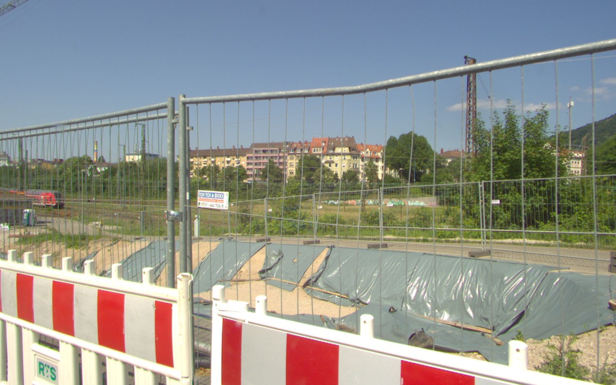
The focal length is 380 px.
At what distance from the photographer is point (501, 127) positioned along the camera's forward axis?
16.7m

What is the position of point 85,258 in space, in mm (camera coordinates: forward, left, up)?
(23528, 13869, -3928)

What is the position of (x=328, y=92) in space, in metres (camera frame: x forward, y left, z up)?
(1.83, -0.09, 0.46)

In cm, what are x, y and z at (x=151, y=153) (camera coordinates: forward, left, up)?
(267, 111, 27)

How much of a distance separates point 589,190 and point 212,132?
1742cm

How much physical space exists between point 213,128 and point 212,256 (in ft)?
55.7

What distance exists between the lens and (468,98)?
26193 mm

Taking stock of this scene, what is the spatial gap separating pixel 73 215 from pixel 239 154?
79.1 m

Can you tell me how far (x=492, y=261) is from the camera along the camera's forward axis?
9.71m

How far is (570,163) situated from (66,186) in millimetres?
17449

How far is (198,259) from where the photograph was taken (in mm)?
18760

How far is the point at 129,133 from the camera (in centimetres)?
245

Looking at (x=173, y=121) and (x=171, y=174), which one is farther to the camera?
(x=171, y=174)

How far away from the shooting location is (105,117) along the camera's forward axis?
254 centimetres

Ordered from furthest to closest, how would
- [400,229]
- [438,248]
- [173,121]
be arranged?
[400,229] > [438,248] > [173,121]

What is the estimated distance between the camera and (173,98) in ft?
7.19

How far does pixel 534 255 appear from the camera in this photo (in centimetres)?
997

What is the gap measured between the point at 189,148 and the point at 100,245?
88.4 feet

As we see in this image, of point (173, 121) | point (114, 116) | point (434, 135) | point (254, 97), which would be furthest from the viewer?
point (114, 116)

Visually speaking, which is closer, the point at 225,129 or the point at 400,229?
the point at 225,129

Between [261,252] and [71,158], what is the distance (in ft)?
43.9

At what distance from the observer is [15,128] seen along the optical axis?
3182mm
